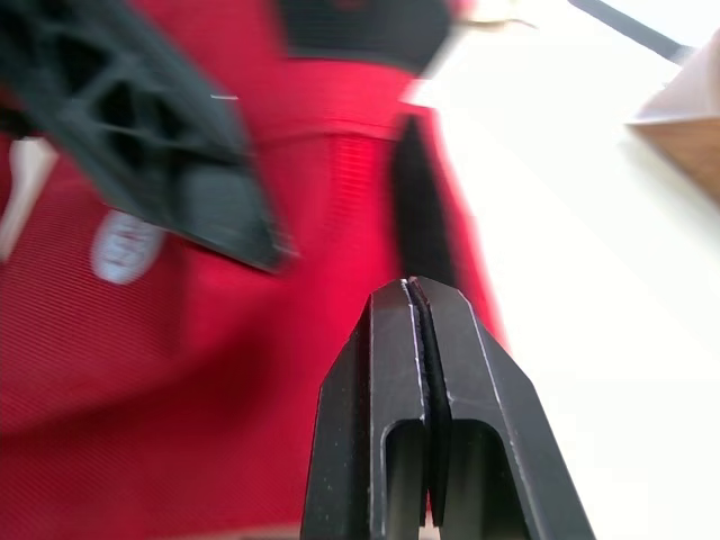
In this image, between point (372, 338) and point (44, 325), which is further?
point (44, 325)

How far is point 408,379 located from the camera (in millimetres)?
62

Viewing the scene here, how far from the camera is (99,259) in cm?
12.7

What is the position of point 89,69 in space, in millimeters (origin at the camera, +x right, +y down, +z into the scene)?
(-55, -40, 87)

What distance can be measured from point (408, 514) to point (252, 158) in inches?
3.14

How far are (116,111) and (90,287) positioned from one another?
2.26 inches

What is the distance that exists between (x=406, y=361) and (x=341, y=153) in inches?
2.34

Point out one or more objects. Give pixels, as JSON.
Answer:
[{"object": "red cloth", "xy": [224, 383]}]

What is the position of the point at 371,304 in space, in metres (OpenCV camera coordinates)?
(0.002, 0.006, 0.075)

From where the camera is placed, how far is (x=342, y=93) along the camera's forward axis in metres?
0.102

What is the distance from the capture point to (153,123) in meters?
0.090

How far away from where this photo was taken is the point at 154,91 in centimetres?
8.7

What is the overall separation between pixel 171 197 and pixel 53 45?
3.6cm

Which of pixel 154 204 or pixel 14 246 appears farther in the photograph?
pixel 14 246

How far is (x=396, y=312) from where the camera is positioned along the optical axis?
0.073 metres

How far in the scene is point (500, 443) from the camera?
0.055 meters

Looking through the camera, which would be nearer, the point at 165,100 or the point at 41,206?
the point at 165,100

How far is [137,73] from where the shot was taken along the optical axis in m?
0.086
